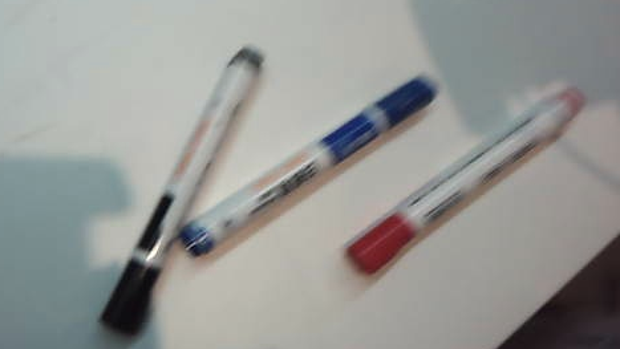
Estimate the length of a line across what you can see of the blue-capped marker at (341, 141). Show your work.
Real size ≈ 14.4 cm
Endpoints: (185, 246), (431, 82)
Size in pixels = √((431 - 185)² + (246 - 82)²) = 296 px
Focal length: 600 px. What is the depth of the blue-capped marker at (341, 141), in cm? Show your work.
Distance from the camera = focal length × real size / size in pixels = 600 × 14.4 / 296 = 29.2 cm
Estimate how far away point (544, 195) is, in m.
0.307
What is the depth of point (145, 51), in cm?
29.3
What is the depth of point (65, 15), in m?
0.291
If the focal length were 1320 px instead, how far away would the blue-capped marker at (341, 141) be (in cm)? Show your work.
Distance from the camera = focal length × real size / size in pixels = 1320 × 14.4 / 296 = 64.2 cm
